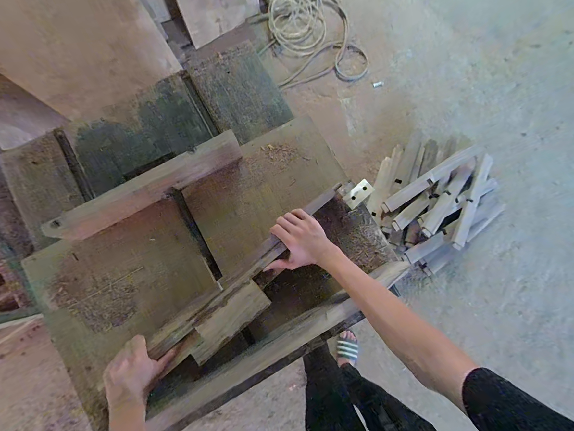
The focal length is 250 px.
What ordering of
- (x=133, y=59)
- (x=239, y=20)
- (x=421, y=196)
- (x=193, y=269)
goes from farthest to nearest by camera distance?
(x=239, y=20) > (x=421, y=196) > (x=133, y=59) > (x=193, y=269)

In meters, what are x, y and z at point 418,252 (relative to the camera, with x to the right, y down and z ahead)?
(0.738, 0.210, 1.399)

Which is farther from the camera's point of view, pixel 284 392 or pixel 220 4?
pixel 220 4

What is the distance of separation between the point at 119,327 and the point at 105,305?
0.198 ft

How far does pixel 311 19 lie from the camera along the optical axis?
1.630 m

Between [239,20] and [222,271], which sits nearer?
[222,271]

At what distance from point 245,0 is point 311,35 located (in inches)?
17.79

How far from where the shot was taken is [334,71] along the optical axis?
159.9cm

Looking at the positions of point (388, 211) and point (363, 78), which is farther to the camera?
point (363, 78)

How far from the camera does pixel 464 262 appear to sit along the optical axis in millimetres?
1434

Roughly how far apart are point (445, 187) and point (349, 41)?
1.140 metres

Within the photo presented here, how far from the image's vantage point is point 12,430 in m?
1.175

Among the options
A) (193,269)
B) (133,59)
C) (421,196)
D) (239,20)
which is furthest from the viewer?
(239,20)

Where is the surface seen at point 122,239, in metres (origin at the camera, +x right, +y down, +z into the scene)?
(-0.382, 0.055, 0.575)

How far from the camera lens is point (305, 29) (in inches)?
63.27

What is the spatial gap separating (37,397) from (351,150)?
82.84 inches

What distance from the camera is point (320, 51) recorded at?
162.7 cm

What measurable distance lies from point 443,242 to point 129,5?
1.907 meters

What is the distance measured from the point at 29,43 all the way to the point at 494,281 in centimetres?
251.3

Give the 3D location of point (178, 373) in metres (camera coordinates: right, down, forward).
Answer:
(-0.212, 0.308, 0.485)

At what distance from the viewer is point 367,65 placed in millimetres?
1619

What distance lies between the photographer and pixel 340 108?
1.513 m

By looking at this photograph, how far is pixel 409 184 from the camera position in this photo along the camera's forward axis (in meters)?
1.392
